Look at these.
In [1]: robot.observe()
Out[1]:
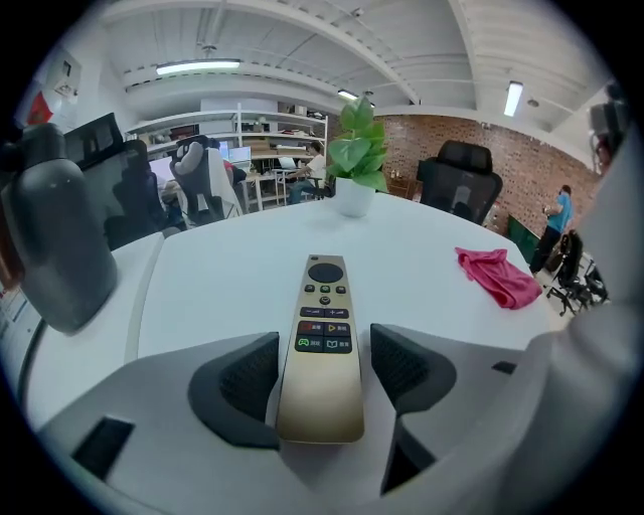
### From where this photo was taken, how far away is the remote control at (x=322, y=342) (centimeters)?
8.3

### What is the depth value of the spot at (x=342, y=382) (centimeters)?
6.4

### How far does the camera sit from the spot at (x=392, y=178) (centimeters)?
376.4

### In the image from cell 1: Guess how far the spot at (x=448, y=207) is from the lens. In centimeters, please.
82.1

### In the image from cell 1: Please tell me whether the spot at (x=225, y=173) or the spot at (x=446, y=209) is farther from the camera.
spot at (x=225, y=173)

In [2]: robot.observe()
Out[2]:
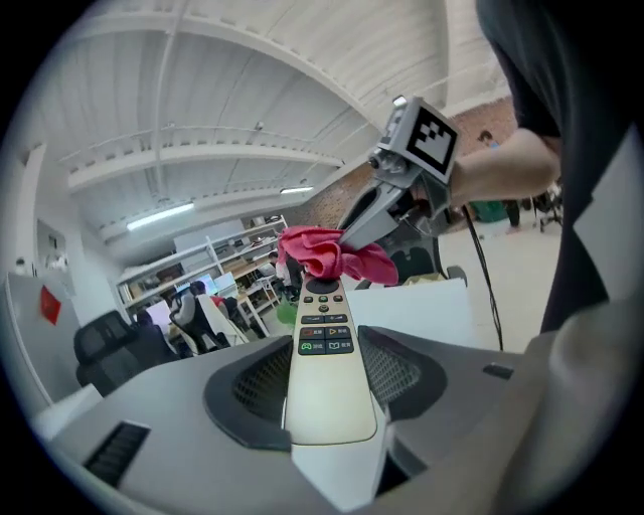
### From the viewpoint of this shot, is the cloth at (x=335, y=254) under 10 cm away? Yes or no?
no

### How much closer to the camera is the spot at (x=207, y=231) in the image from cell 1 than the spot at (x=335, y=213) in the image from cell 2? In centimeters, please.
460.8

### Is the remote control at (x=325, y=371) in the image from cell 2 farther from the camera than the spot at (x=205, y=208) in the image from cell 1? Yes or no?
no

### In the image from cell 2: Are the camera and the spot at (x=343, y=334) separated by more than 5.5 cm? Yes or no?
yes

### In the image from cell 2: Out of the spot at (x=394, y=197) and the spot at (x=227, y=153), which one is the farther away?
spot at (x=227, y=153)

